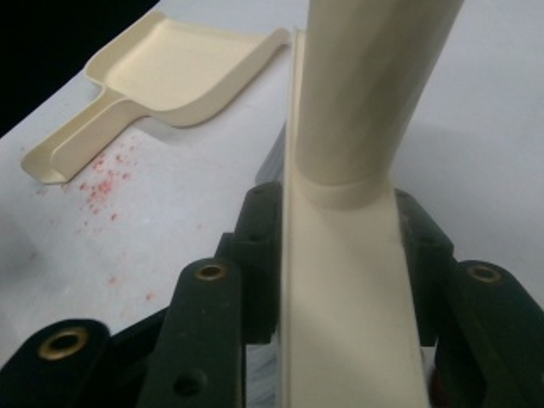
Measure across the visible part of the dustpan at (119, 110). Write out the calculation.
Actual size ≈ 18.3 cm
Edges: (32, 177), (224, 31)
Size in the image = √((224 − 32)² + (177 − 31)²) = 241 px
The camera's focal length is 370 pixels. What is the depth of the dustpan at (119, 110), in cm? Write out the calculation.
Depth = focal length × actual size ÷ size in the image = 370 × 18.3 ÷ 241 = 28.1 cm
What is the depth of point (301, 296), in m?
0.08
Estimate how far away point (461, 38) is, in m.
0.21
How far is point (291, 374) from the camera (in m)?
0.07
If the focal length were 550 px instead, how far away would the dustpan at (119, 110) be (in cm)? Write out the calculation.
Depth = focal length × actual size ÷ size in the image = 550 × 18.3 ÷ 241 = 41.8 cm
